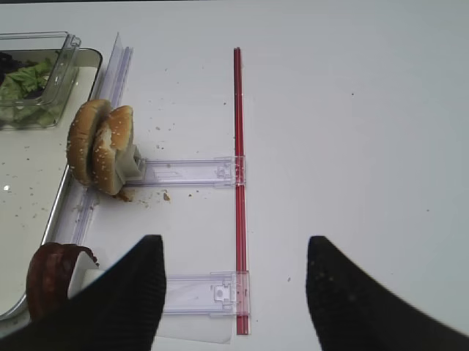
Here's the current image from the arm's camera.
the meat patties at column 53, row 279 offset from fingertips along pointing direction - 12 cm.
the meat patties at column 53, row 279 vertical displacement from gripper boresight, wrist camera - 11 cm down.
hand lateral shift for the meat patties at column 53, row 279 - 14 cm to the left.
